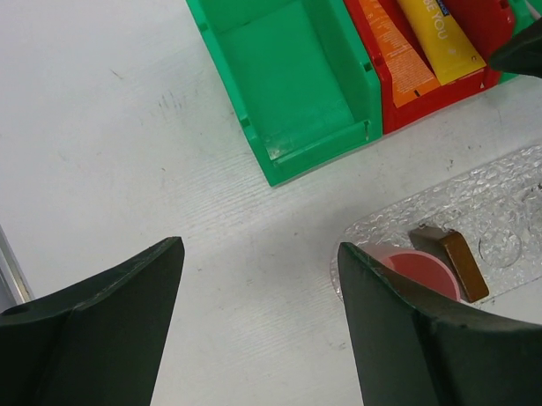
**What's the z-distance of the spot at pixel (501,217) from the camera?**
roughly 36.0 centimeters

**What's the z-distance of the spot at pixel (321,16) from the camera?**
roughly 33.1 centimeters

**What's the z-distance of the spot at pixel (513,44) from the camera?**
roughly 20.0 centimeters

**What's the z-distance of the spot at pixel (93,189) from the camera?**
roughly 37.6 centimeters

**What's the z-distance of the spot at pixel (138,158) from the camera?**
roughly 37.5 centimeters

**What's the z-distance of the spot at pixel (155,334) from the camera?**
roughly 11.7 centimeters

